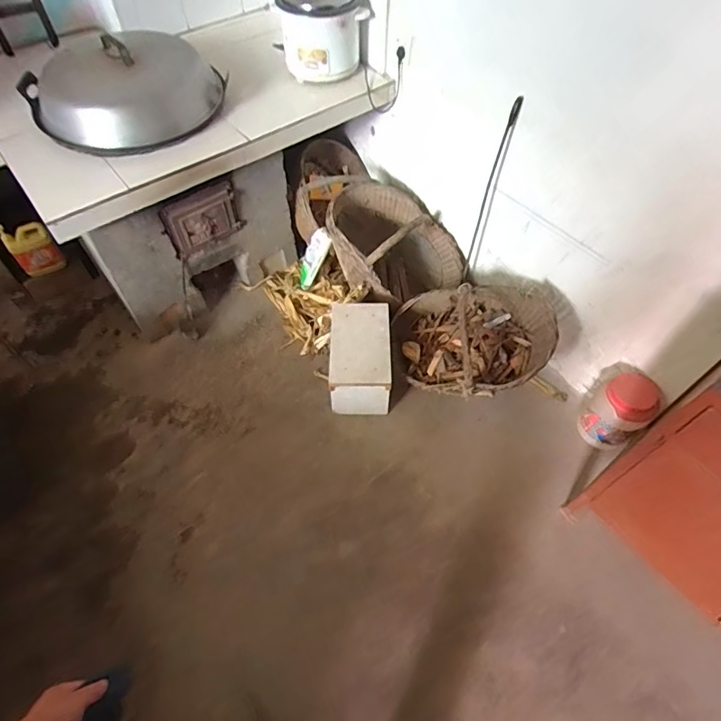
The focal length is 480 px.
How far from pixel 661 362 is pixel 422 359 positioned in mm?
773

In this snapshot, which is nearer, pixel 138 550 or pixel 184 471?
pixel 138 550

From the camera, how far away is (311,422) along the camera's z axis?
70.13 inches

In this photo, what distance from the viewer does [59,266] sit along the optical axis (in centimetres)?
221.7

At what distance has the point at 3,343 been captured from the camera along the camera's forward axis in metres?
2.05

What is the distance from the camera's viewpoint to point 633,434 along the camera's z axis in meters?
1.58

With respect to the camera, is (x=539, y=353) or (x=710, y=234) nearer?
(x=710, y=234)

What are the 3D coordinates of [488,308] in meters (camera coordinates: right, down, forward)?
(0.477, -0.196, 1.781)

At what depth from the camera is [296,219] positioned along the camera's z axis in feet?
7.17

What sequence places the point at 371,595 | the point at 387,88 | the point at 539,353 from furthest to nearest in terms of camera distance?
the point at 387,88, the point at 539,353, the point at 371,595

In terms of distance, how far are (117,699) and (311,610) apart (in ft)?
2.77

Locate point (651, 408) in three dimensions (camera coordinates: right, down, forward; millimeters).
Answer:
(889, 146, 1458)

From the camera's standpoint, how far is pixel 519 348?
1726 millimetres

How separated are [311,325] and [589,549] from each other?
1.30 meters

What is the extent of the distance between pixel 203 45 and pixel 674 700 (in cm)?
319.0

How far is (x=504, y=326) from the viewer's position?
1778 millimetres

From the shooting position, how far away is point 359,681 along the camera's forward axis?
4.332 feet

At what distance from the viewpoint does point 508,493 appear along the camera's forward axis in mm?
1624

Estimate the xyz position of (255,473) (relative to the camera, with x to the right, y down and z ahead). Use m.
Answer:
(-0.378, 0.406, 1.711)

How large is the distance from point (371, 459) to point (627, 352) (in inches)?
37.34

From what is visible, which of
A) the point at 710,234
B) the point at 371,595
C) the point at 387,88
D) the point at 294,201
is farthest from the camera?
the point at 294,201

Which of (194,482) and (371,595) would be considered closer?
(371,595)

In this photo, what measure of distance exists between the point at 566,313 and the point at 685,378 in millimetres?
454
